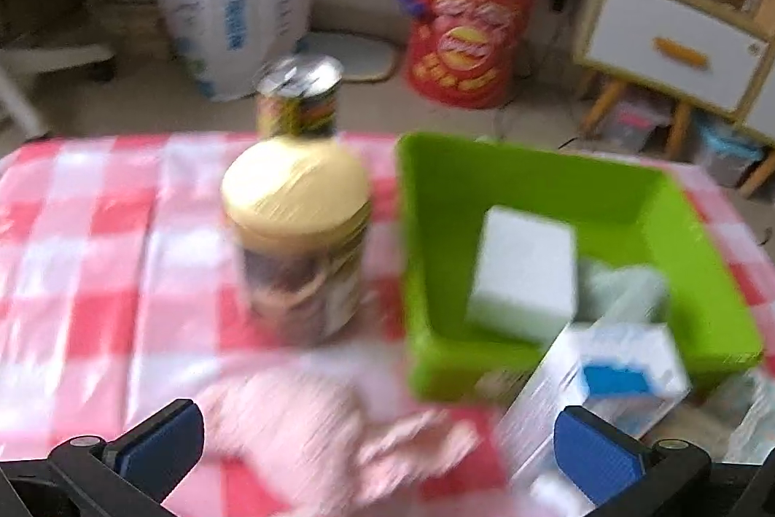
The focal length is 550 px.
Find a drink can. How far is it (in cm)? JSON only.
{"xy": [304, 99], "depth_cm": 31.7}
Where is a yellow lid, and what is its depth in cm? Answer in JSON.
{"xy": [300, 245], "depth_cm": 27.6}
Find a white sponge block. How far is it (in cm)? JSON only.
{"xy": [521, 267], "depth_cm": 36.5}
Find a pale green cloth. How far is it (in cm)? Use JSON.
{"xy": [624, 289], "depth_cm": 36.2}
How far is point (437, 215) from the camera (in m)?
0.440
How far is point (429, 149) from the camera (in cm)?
41.0
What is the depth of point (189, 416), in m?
0.122
